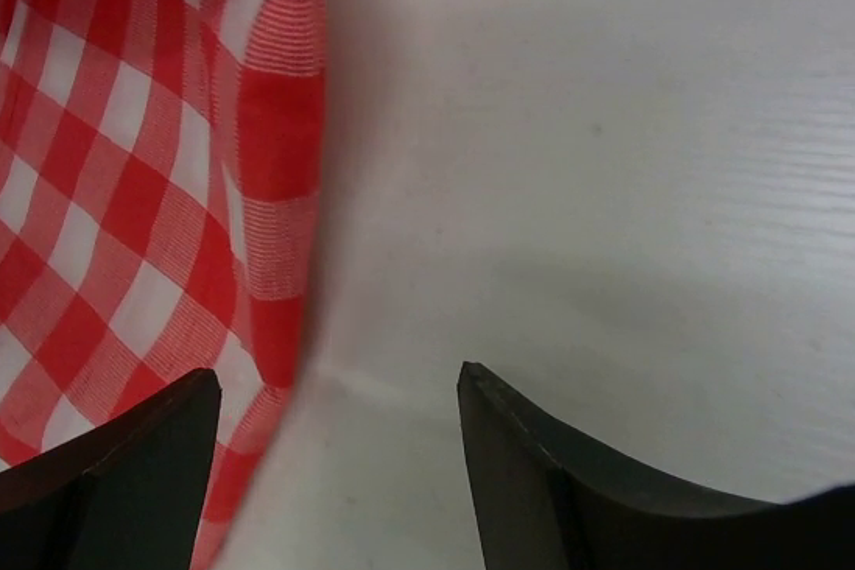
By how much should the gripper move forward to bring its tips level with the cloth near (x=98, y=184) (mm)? 114 millimeters.
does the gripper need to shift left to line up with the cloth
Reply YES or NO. YES.
